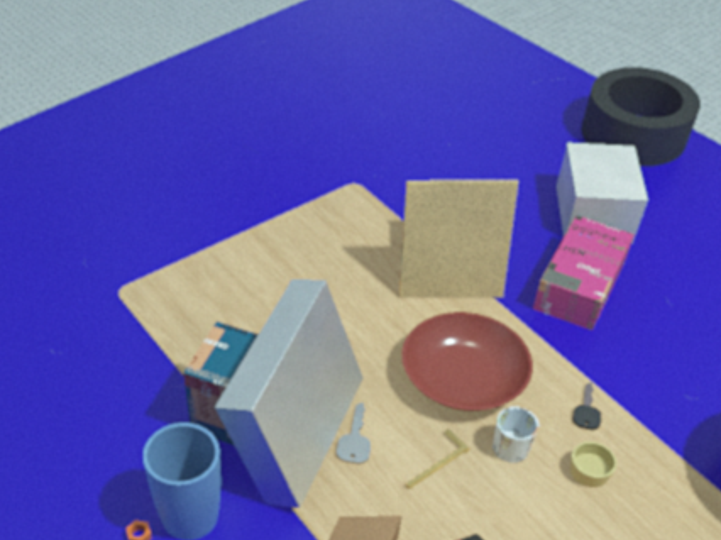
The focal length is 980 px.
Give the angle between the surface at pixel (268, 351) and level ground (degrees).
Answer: 20
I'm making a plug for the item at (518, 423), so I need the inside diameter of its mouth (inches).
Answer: 1.1
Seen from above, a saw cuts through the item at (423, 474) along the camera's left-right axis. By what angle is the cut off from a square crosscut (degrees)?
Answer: 47
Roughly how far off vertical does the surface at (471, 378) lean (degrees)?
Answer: 90
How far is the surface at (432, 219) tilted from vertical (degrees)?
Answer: 16
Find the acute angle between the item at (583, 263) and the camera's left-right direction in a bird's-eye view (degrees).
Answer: 64
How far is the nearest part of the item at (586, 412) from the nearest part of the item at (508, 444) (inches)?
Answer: 1.8
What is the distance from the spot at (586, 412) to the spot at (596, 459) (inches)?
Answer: 1.9
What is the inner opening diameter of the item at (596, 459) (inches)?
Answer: 1.2
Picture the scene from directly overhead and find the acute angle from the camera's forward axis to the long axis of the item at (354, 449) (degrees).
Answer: 5
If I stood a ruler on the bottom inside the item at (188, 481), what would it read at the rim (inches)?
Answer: 2.9
